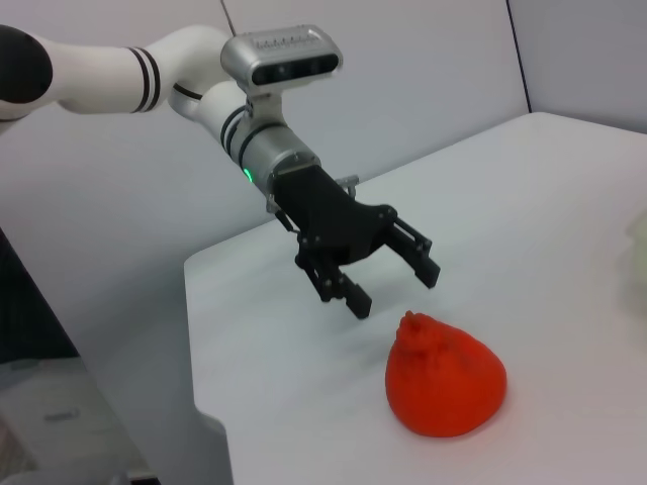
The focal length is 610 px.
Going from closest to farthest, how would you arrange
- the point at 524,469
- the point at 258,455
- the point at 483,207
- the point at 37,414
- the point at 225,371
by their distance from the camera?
the point at 524,469
the point at 258,455
the point at 225,371
the point at 483,207
the point at 37,414

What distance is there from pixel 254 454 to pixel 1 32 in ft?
1.126

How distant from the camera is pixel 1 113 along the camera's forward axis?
0.429 meters

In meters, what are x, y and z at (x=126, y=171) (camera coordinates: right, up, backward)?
(-0.279, 0.100, -0.846)

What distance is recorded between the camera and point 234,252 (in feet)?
2.794

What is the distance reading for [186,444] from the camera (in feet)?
3.319

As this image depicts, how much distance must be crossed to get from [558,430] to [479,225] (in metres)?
0.323

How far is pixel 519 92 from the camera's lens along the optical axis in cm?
98.6

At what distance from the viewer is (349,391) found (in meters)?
0.487

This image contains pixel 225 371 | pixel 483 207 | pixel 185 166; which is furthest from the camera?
pixel 185 166

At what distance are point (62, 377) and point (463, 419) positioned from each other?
1341 mm

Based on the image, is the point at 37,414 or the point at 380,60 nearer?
the point at 380,60

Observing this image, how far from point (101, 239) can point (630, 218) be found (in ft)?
2.189

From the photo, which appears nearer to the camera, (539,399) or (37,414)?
(539,399)

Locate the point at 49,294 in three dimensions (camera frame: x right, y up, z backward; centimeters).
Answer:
(-39.6, -7.1, -87.0)

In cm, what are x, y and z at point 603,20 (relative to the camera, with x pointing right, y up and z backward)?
(34.4, 28.2, -77.9)

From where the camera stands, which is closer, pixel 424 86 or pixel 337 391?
pixel 337 391

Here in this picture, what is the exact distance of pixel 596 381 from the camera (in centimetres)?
41.0

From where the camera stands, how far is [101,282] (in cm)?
88.5

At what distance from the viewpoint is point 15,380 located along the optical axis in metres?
1.474

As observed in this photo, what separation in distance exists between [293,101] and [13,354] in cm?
85.1

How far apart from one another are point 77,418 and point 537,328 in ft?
4.554

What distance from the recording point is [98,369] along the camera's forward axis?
0.927 metres
